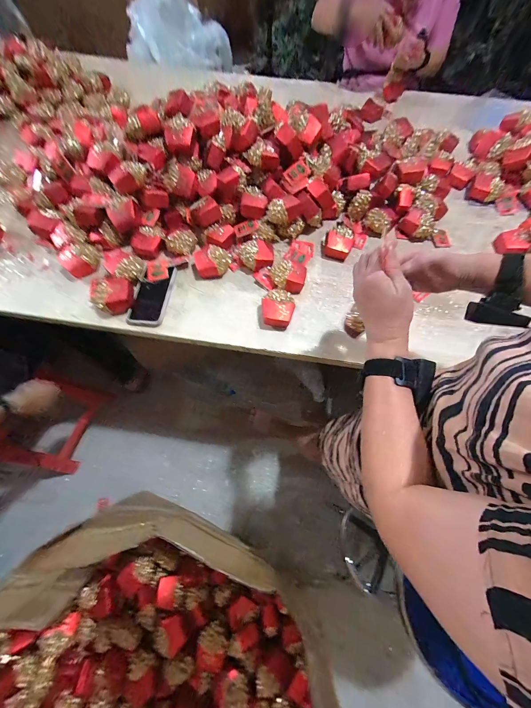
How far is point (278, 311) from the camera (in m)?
0.57
